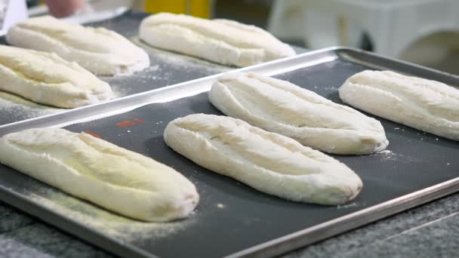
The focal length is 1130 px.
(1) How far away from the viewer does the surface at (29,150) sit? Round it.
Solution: About 141 cm.
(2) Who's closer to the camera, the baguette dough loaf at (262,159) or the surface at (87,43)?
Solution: Should be the baguette dough loaf at (262,159).
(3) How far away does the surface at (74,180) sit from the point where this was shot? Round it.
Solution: Somewhere near 134 cm.
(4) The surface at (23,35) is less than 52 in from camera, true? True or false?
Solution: False
